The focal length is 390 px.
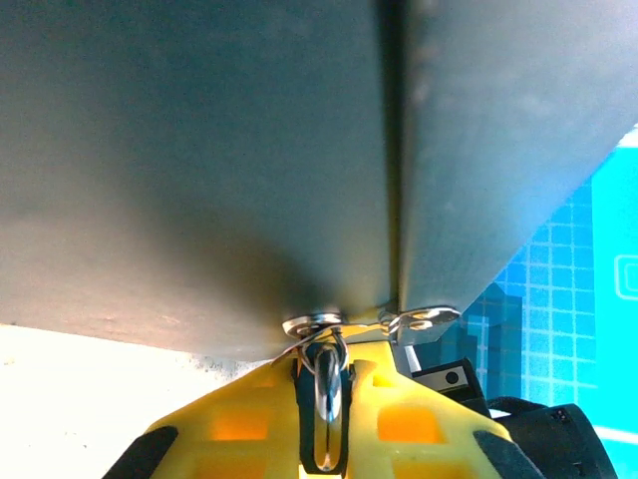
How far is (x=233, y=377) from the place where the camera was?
22.4cm

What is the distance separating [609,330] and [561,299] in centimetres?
8.1

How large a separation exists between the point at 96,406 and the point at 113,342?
0.020 m

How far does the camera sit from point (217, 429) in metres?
0.064

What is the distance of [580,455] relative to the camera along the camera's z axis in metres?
0.190

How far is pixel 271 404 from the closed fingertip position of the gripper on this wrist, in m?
0.026

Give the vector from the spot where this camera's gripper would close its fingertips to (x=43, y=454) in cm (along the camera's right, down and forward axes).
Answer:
(-7.6, 2.4, 1.1)

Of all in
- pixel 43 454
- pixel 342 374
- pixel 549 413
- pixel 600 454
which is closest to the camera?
pixel 342 374

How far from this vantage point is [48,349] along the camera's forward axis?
10.3cm

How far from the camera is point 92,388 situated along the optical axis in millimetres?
119

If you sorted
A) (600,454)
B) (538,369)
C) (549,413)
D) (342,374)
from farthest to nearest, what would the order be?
(538,369) → (549,413) → (600,454) → (342,374)

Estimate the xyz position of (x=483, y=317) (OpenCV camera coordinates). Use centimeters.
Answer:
(28.1, 13.4, 65.8)

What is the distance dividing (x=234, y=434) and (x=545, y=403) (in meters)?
0.694

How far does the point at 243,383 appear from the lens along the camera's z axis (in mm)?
75

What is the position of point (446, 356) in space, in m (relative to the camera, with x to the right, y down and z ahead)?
(0.215, 0.199, 0.653)

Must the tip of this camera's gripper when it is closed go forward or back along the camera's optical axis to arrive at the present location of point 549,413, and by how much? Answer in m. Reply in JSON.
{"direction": "forward", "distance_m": 0.118}

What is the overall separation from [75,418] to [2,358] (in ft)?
0.110

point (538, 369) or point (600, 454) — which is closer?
point (600, 454)

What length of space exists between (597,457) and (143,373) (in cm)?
21.5

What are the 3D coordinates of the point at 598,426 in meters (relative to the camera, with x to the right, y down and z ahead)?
(0.426, 0.286, 0.585)

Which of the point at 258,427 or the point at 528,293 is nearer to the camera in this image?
the point at 258,427

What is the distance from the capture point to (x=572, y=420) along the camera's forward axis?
20.3 cm

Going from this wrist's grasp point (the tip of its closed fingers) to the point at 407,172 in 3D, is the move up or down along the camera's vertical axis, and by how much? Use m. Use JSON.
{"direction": "up", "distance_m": 0.042}

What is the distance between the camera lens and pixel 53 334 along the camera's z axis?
104mm

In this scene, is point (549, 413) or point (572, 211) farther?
point (572, 211)

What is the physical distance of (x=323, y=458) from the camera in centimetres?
7.2

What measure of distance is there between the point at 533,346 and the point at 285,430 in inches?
27.13
